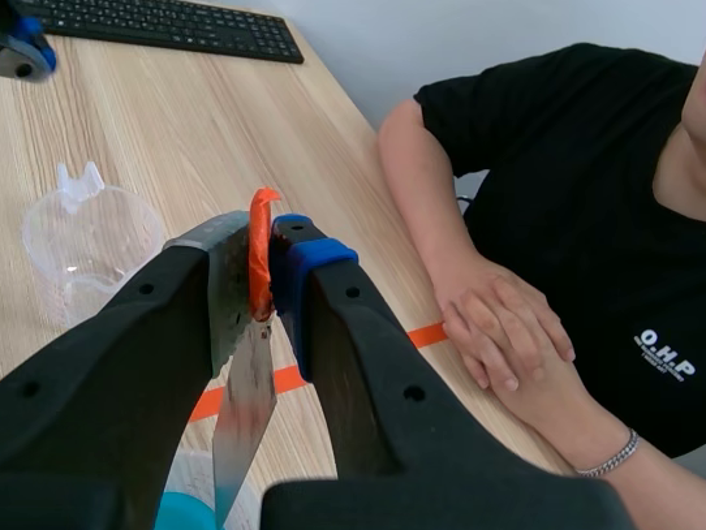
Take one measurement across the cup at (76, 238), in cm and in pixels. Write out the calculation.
Physical size ≈ 9.2 cm
Edges: (35, 279), (126, 191)
Apparent size = √((126 - 35)² + (279 - 191)²) = 127 px
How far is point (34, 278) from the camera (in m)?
0.415
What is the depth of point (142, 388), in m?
0.080
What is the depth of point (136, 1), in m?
0.743
